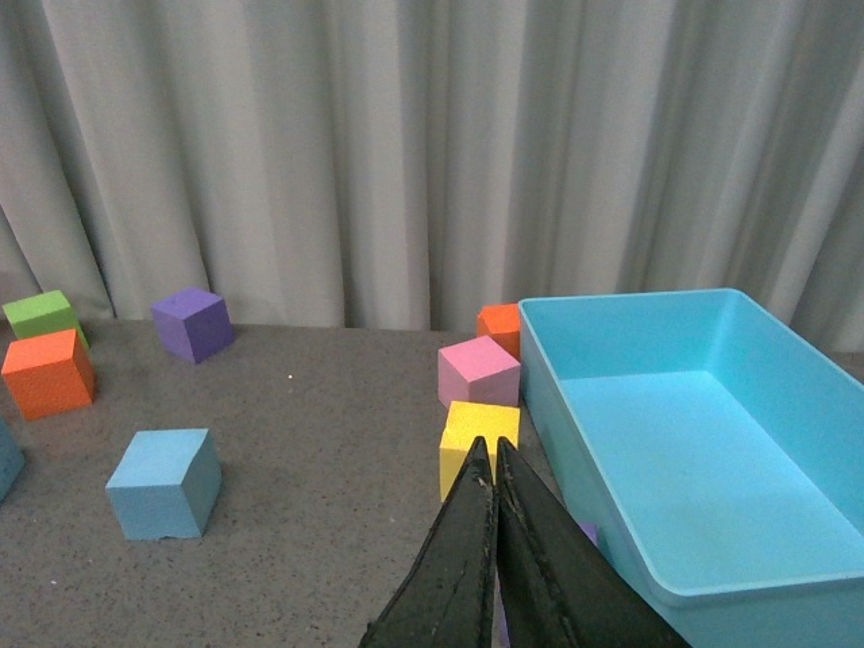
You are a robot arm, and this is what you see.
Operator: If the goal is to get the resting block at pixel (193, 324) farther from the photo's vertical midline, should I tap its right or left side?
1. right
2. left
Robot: 1
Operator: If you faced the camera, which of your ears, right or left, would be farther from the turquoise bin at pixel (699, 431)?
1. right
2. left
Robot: 1
